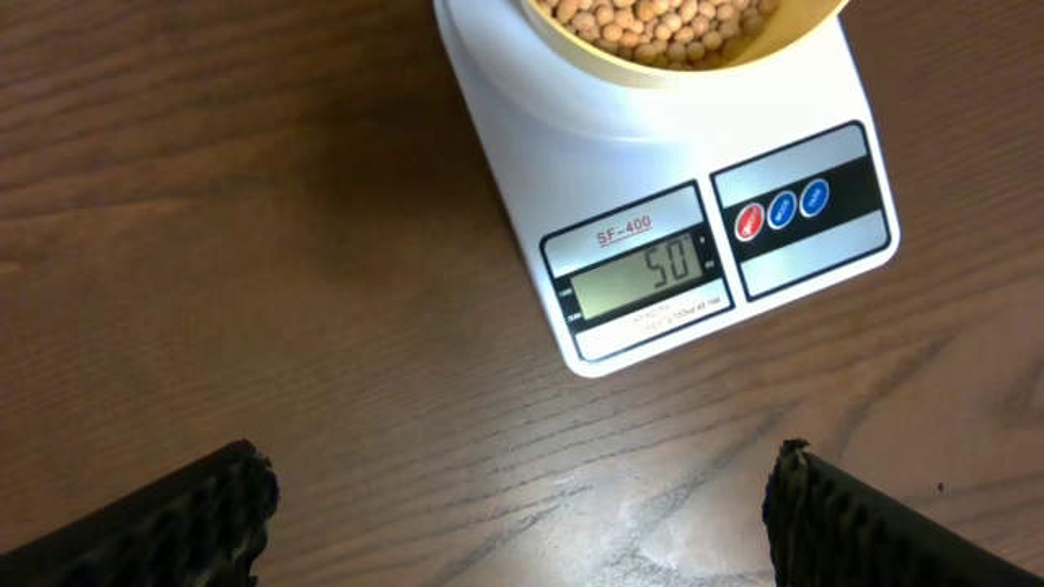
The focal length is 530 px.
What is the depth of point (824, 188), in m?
0.214
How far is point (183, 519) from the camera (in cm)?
7.4
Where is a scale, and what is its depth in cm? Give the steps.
Location: (539, 147)
Edges: (501, 195), (854, 63)
Span in pixels = sqrt((854 - 501)^2 + (195 - 63)^2) = 377 px
Real span ≈ 15.2 cm
Depth = focal length * real span / span in pixels = 530 * 15.2 / 377 = 21.4 cm
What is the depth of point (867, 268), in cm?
22.2
